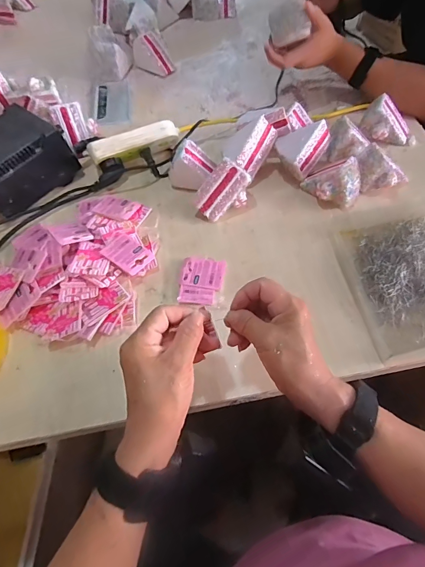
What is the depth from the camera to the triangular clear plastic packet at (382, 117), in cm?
62.2
